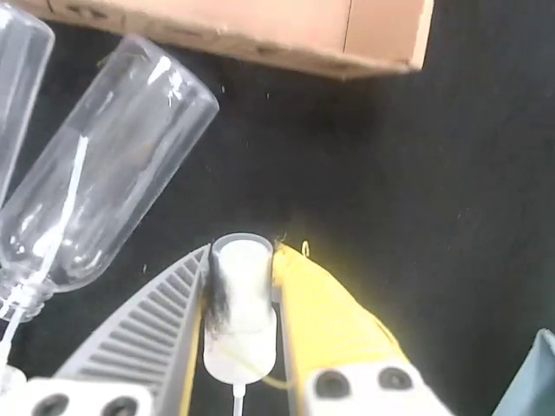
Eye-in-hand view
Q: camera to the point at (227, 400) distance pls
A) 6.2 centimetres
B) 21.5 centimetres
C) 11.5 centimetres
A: B)
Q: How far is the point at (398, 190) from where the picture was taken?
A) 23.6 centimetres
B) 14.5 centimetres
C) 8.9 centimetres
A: A)
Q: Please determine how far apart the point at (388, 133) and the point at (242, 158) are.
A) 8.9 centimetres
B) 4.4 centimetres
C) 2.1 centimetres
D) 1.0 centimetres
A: A)
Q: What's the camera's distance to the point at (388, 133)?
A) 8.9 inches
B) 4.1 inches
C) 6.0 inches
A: A)
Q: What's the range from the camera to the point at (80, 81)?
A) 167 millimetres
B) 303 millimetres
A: A)
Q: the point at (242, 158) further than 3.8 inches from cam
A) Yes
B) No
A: A)
